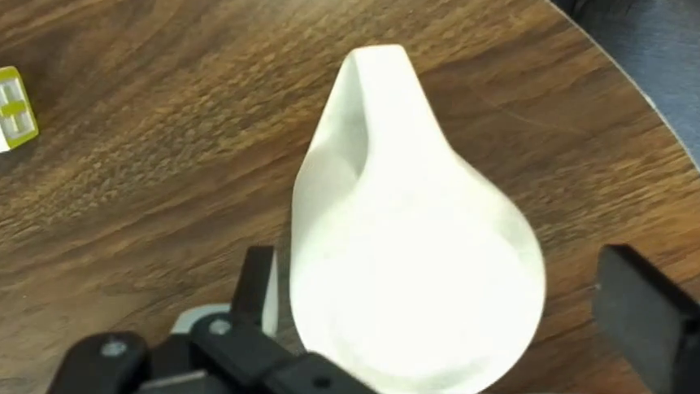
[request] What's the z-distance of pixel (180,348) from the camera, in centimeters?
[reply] It's 11.5 cm away.
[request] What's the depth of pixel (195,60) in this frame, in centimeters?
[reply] It's 25.5 cm away.
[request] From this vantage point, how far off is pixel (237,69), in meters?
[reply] Roughly 0.258 m from the viewpoint.
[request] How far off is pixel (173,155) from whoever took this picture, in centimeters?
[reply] About 26.8 cm from the camera.
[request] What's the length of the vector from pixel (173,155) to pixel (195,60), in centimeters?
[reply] Around 4.4 cm, point to point.
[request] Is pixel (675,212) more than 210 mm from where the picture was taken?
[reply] yes
